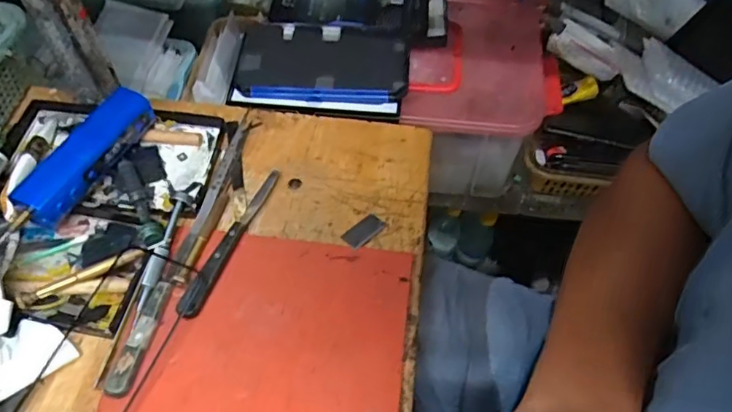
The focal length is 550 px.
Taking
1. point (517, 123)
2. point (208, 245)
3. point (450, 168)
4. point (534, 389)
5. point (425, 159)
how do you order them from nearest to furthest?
point (534, 389)
point (208, 245)
point (425, 159)
point (517, 123)
point (450, 168)

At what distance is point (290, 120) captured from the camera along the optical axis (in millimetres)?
527

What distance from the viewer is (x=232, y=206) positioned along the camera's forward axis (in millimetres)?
469

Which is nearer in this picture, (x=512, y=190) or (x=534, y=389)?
(x=534, y=389)

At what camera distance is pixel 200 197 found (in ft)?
1.515

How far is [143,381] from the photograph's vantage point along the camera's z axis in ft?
1.256

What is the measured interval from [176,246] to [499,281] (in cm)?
33.0

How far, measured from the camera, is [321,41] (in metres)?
0.588

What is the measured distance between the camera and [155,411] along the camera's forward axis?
1.226ft

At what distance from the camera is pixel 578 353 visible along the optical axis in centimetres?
30.2

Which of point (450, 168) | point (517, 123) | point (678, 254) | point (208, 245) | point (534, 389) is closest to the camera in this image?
point (534, 389)

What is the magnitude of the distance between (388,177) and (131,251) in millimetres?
218

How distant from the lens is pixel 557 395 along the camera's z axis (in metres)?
0.288

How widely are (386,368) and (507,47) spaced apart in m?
0.393

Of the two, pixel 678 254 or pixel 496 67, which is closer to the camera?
pixel 678 254

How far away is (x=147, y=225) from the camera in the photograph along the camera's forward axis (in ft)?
1.396

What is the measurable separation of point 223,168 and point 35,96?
0.675 feet

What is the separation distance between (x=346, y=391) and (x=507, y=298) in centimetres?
23.5

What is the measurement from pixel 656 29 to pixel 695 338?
54.1 cm

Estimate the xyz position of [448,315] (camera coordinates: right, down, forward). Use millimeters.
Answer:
(80, 106, 528)

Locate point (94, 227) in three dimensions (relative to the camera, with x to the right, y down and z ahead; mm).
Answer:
(-221, 18, 455)

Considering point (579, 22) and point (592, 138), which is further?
point (579, 22)

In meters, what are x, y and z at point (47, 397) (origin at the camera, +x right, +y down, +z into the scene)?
(-0.218, 0.131, 0.381)
